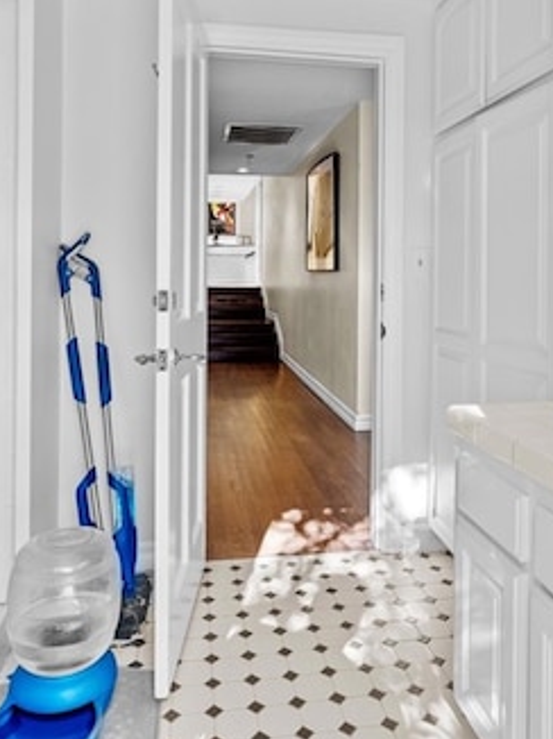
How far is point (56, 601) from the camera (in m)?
1.625
